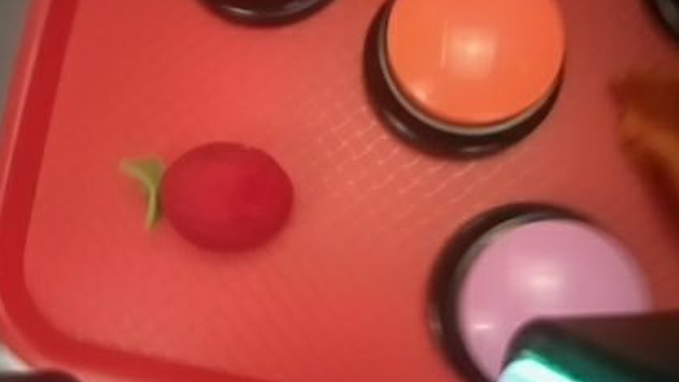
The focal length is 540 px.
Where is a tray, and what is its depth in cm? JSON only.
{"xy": [296, 338], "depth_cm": 24.4}
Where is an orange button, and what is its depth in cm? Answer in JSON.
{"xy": [474, 33], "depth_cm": 21.5}
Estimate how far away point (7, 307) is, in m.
0.24
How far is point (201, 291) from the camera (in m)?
0.25
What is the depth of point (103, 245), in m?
0.26
